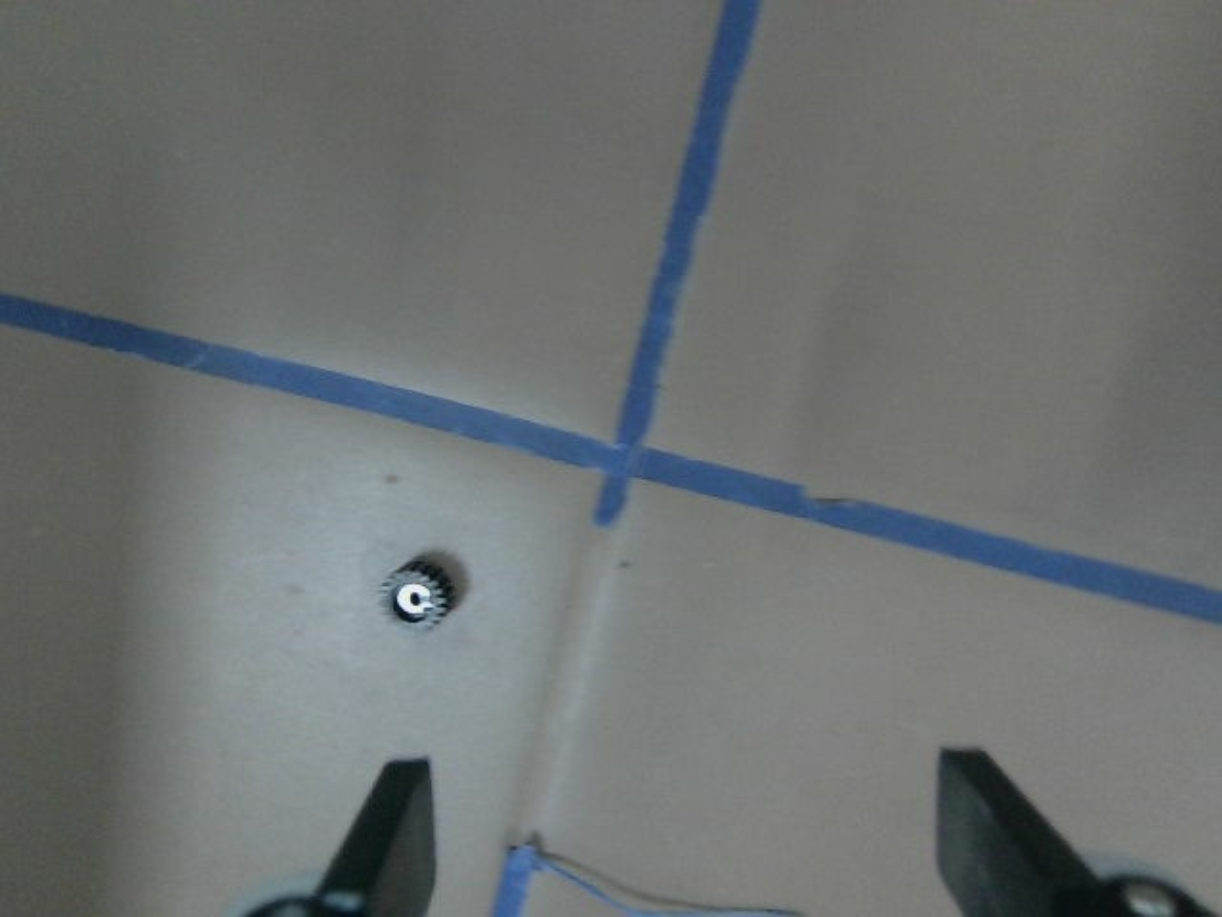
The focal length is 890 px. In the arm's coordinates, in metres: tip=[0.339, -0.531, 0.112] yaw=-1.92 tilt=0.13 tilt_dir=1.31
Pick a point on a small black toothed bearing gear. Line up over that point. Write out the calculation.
Small black toothed bearing gear: at (417, 593)
Going straight down, the gripper lands at: (701, 597)
Gap right in the image ≈ -0.092 m
Gap up in the image ≈ 0.001 m
Image right, in the arm's axes = (cos(yaw), sin(yaw)) = (cos(-1.92), sin(-1.92)) = (-0.342, -0.940)
Image up, in the arm's axes = (-sin(yaw), cos(yaw)) = (0.940, -0.342)
Move = gap right × image right + gap up × image up = -0.092 × (-0.342, -0.940) + 0.001 × (0.940, -0.342) = (0.032, 0.086) m
Target = tip + move = (0.339, -0.531) + (0.032, 0.086) = (0.371, -0.445) m
Distance to move = √(0.032² + 0.086²) = 0.092 m
Lined up already (within 0.02 m)? 0.092 ≥ 0.02, so no
